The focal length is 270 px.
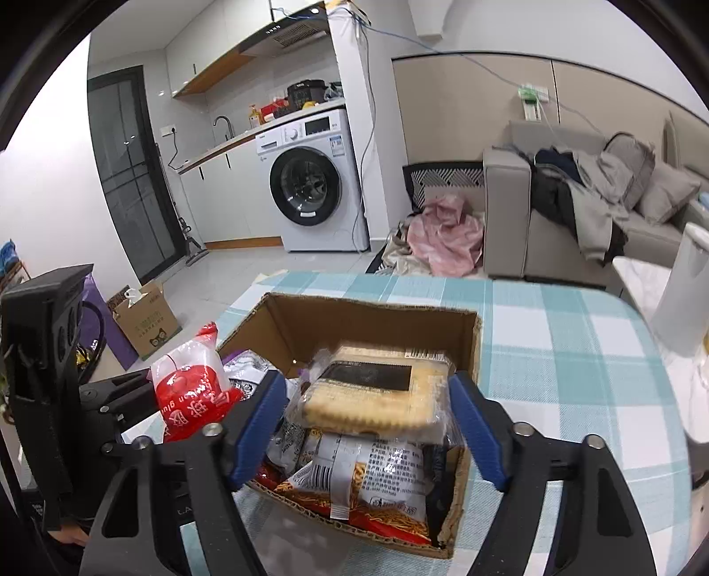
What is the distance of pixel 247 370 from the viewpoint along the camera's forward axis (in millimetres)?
169

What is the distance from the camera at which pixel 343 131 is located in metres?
1.362

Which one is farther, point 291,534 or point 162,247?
point 162,247

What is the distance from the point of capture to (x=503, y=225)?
1069 millimetres

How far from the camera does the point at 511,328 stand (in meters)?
0.299

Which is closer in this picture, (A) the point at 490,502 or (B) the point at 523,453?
(B) the point at 523,453

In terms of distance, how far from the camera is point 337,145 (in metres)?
1.426

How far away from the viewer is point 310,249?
193.6cm

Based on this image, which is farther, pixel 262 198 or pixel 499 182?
pixel 262 198

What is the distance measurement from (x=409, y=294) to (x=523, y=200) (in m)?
0.929

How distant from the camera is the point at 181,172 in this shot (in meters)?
1.880

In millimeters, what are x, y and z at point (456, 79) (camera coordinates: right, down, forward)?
(668, -1703, 1430)

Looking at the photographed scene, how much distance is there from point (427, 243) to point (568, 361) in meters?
1.396

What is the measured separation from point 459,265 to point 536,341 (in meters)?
1.137

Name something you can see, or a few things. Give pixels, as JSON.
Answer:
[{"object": "cracker pack", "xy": [377, 395]}]

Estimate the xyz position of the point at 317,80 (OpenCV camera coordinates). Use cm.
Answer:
(-33.2, -150.1, 132.3)

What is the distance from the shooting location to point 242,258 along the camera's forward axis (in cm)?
202.1

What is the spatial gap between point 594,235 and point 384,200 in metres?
1.235
